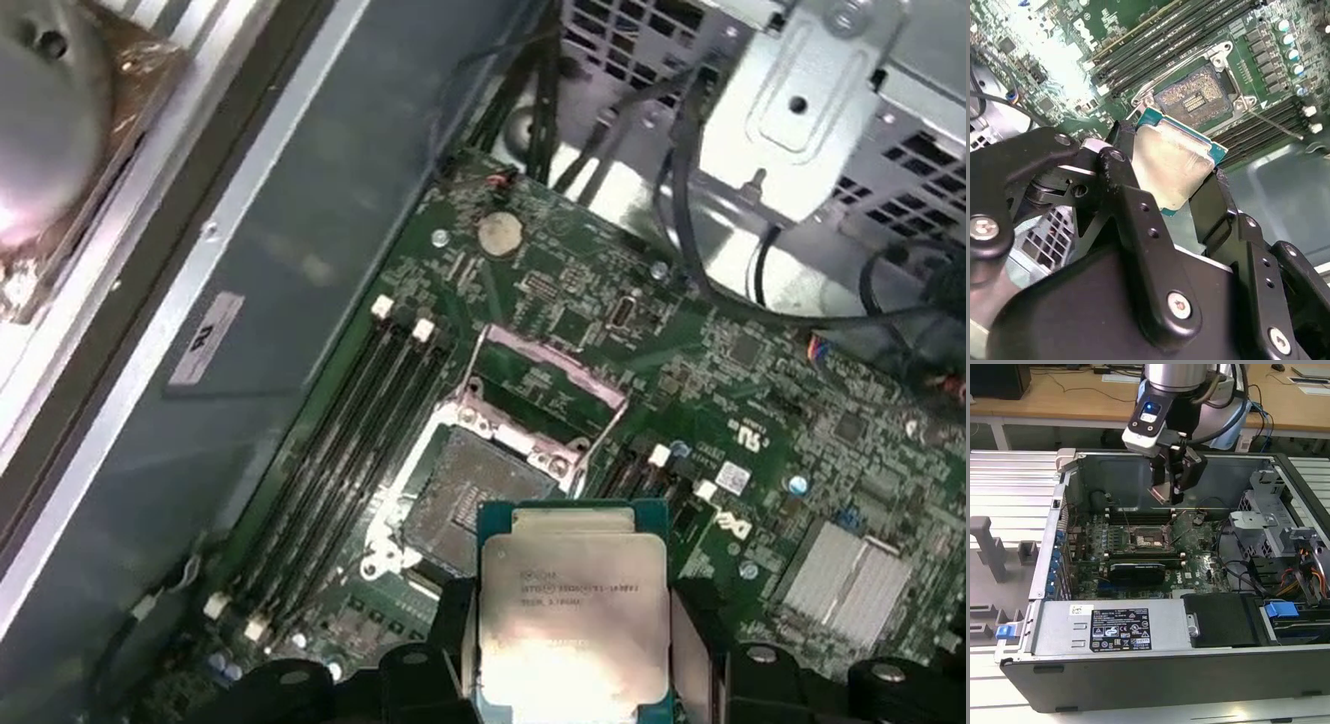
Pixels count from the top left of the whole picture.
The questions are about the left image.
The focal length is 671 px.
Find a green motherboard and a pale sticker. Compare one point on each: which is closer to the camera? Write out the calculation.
Green motherboard: at (671, 346), depth ≈ 30.3 cm
Pale sticker: at (206, 339), depth ≈ 19.4 cm
Compare the depths: 19.4 < 30.3
Closer to the camera: pale sticker
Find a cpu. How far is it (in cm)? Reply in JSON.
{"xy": [564, 620], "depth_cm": 15.3}
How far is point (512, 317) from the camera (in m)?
0.304
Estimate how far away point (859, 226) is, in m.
0.321
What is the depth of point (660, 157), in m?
0.320
